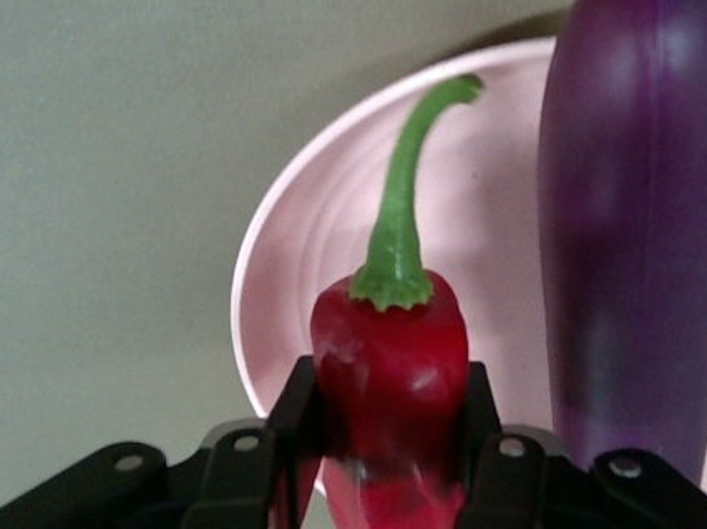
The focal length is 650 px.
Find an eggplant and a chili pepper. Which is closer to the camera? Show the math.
Eggplant: at (643, 150), depth ≈ 10.4 cm
Chili pepper: at (387, 327), depth ≈ 12.7 cm
Compare the depths: 10.4 < 12.7
Answer: eggplant
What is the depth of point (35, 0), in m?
0.173
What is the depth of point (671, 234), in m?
0.112
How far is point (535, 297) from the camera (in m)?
0.185
